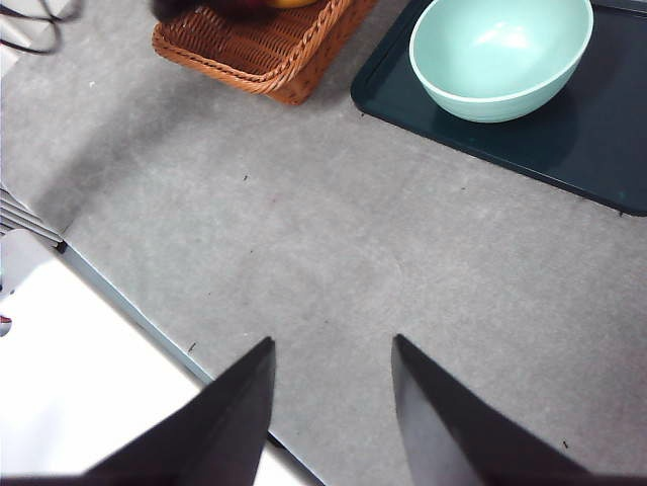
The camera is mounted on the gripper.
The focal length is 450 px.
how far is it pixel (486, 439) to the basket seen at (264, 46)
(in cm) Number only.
47.4

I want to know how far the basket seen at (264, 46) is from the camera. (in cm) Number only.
47.5

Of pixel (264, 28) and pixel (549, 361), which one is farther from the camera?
pixel (264, 28)

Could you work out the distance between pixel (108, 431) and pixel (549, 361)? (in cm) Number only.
33.6

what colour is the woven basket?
Orange-brown

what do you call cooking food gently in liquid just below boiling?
Simmering

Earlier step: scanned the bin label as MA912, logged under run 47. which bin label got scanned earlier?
The bin label scanned earlier was MA912.

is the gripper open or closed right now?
Open, nothing between the fingers

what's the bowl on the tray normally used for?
It's normally used for holding or serving food.

